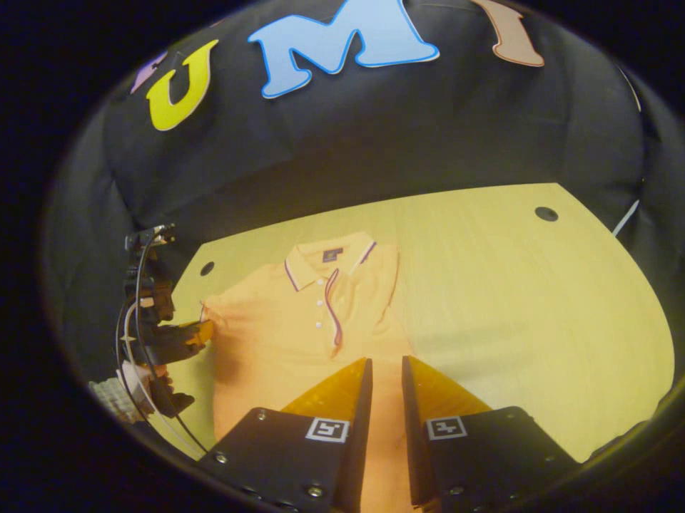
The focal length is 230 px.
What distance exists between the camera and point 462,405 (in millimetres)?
73

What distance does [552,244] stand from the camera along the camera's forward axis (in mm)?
271

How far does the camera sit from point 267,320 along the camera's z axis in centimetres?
35.9

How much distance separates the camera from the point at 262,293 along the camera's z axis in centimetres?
41.5

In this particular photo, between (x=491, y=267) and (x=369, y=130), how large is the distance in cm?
36.8

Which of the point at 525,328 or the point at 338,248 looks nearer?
the point at 525,328

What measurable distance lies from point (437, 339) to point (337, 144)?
44.0 centimetres

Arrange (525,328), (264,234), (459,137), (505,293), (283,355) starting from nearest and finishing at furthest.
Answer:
(525,328) < (505,293) < (283,355) < (459,137) < (264,234)

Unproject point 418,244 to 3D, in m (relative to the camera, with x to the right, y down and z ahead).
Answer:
(0.134, -0.024, 0.388)

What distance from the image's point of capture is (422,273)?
0.337 meters

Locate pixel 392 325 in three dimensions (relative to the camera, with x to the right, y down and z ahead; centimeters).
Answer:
(6.3, 10.2, 27.8)

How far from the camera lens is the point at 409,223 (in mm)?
445

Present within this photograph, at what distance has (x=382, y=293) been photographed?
318 mm

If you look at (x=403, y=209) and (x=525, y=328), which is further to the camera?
(x=403, y=209)

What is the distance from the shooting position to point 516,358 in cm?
18.0

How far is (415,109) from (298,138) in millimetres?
245

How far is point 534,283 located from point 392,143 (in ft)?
1.291

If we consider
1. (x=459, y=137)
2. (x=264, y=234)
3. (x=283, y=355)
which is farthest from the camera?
(x=264, y=234)

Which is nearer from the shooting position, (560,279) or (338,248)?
(560,279)

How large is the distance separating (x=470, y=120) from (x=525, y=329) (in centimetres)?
44.1

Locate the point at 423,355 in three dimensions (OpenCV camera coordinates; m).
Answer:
(0.092, 0.135, 0.236)

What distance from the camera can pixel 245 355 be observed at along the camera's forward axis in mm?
314

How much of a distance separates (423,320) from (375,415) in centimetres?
15.2
